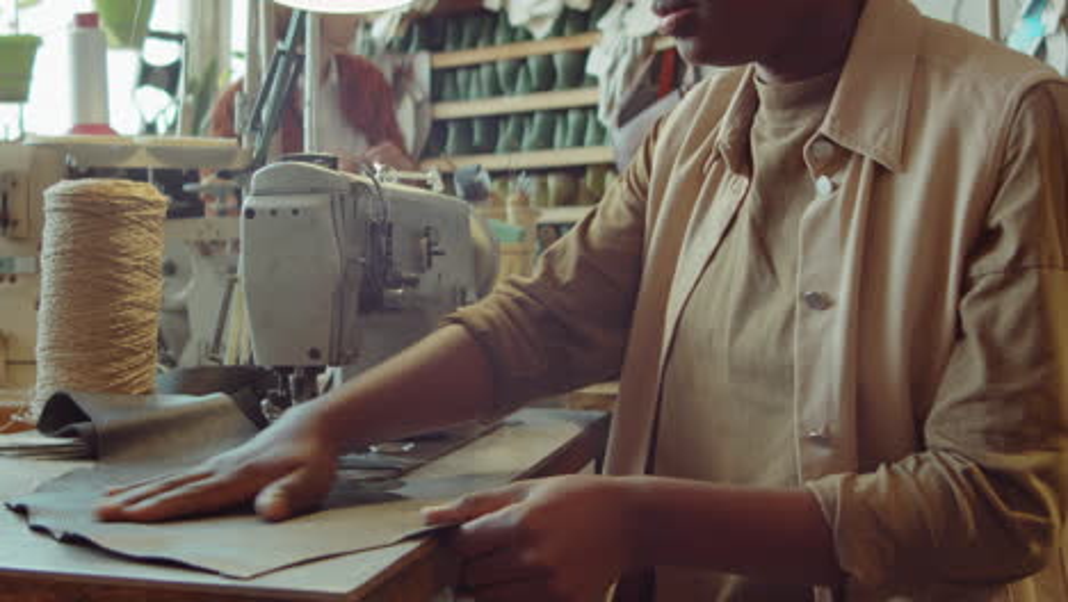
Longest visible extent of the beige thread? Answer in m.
0.24 m
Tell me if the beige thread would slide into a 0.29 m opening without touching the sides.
yep
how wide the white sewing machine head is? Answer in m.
0.21 m
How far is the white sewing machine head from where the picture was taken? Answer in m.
1.64 m
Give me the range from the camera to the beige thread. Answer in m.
1.76 m
